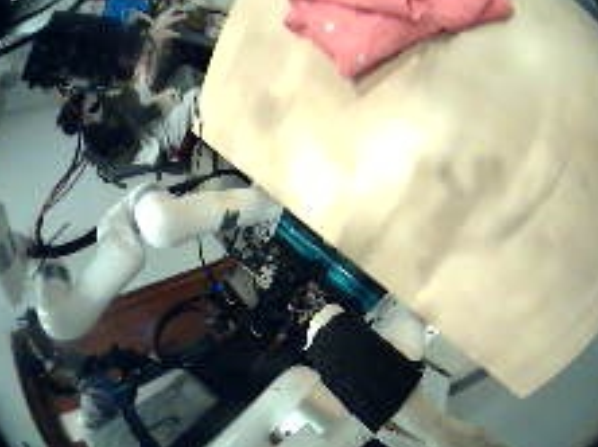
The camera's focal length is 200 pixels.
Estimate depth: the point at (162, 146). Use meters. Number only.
1.183
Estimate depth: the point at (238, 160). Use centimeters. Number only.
53.6
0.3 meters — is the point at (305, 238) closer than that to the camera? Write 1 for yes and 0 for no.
0
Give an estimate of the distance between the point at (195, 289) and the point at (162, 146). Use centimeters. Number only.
112.0
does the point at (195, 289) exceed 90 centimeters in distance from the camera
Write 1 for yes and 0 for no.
1
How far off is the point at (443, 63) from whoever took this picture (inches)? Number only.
8.2
